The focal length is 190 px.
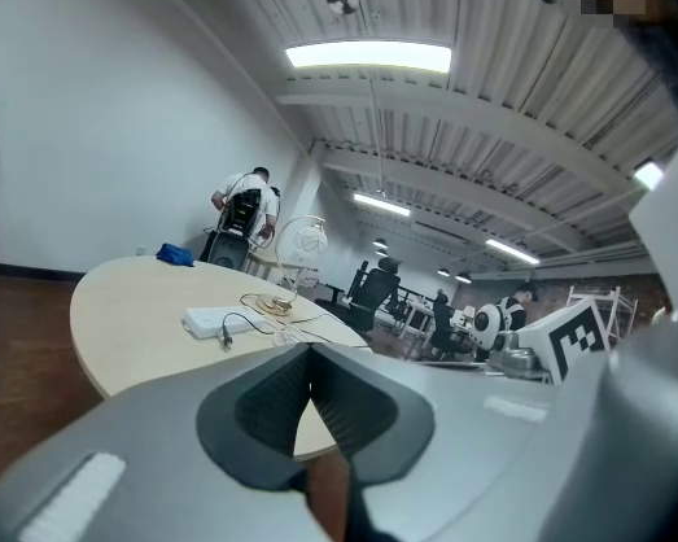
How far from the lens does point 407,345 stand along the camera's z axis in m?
3.374

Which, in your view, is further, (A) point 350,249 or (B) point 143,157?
(A) point 350,249

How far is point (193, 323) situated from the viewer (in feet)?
1.156

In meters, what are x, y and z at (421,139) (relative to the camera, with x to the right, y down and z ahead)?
(1.157, -1.722, 2.219)

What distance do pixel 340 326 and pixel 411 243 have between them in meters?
4.254

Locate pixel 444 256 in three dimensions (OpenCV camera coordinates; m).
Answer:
(2.537, -0.324, 4.505)

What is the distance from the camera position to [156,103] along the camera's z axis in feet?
2.694

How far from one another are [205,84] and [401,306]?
4.649 meters

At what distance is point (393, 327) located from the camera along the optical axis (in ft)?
13.408

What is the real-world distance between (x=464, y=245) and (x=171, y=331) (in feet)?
17.356

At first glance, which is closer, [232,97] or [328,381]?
[328,381]

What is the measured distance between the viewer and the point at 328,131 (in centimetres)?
272.1

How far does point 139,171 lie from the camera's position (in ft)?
3.260

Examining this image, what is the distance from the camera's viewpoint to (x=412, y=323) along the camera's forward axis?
13.241 ft

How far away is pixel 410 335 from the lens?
13.311 ft

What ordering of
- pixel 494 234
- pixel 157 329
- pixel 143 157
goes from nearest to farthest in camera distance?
pixel 157 329, pixel 143 157, pixel 494 234

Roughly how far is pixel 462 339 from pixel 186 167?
160.98 inches

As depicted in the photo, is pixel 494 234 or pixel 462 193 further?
pixel 494 234

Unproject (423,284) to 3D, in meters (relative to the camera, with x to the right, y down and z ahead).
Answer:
(2.024, 0.345, 4.607)

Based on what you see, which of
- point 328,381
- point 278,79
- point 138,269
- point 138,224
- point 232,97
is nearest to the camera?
point 328,381

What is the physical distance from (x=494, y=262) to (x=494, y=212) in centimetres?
236.1

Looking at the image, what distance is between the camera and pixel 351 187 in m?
4.490

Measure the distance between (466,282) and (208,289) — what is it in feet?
17.955
